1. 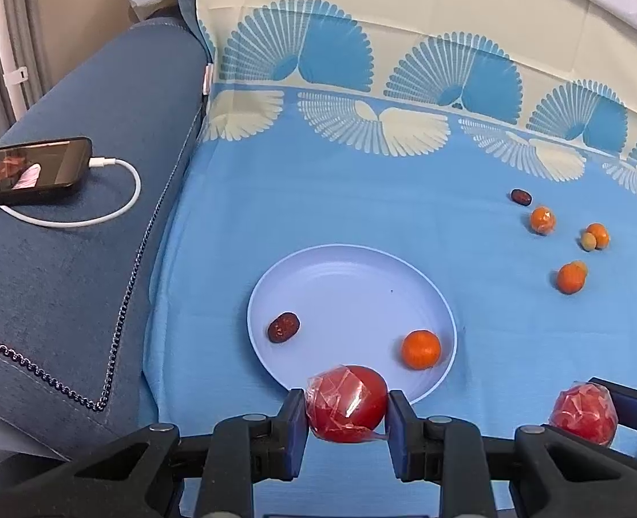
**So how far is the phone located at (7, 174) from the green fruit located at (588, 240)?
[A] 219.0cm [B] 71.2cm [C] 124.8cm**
B

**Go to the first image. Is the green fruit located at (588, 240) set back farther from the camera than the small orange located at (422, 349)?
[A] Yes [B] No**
A

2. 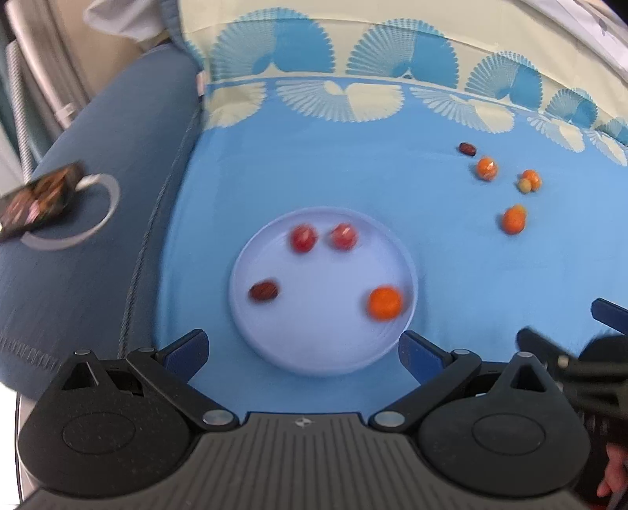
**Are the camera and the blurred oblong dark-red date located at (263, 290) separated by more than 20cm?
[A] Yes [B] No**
A

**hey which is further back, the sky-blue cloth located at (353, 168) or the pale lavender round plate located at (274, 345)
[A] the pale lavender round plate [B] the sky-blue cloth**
B

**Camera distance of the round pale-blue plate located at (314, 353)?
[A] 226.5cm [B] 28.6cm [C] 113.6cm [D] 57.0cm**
B

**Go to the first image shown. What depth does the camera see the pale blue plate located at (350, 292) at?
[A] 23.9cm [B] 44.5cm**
B

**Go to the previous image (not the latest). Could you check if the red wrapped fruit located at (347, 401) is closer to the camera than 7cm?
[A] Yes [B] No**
B

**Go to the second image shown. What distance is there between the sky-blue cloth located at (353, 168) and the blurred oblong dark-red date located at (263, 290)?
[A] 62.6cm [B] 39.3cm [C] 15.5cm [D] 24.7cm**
D

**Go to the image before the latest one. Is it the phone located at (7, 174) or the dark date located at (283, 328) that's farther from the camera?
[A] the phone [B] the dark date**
B

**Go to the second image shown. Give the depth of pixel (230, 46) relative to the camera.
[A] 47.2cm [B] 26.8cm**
A

